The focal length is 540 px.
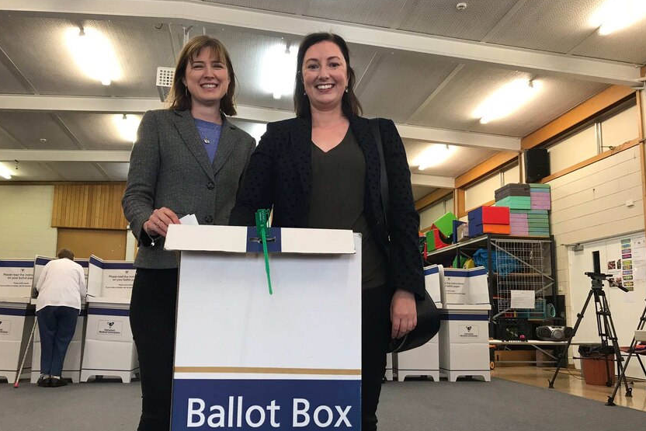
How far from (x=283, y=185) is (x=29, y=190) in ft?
44.7

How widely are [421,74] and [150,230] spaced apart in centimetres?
619

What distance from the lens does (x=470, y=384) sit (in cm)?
546

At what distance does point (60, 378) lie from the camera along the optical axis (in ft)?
16.7

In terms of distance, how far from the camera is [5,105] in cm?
771

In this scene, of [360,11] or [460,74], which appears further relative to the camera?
[460,74]

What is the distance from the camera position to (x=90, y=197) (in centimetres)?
1290

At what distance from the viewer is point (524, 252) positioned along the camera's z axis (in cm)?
835

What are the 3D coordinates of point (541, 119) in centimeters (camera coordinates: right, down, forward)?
(338, -148, 832)

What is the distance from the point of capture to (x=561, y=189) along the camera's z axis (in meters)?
8.08

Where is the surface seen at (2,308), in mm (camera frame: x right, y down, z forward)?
(-3214, 935, 5364)

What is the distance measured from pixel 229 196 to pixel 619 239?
22.5 feet

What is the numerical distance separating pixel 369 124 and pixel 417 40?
5.01 metres

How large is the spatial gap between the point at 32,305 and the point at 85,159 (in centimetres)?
555

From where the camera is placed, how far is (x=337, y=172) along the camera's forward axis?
1.27 m

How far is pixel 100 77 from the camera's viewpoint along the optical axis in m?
6.96

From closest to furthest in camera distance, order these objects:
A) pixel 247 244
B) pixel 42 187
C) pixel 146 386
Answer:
1. pixel 247 244
2. pixel 146 386
3. pixel 42 187

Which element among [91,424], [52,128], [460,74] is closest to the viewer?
[91,424]

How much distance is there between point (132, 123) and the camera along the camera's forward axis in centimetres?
878

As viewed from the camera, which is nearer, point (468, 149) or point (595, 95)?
point (595, 95)

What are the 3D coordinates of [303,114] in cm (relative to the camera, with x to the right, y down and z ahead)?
(-5, -27, 142)

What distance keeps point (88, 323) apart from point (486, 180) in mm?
7950

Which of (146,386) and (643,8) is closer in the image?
(146,386)
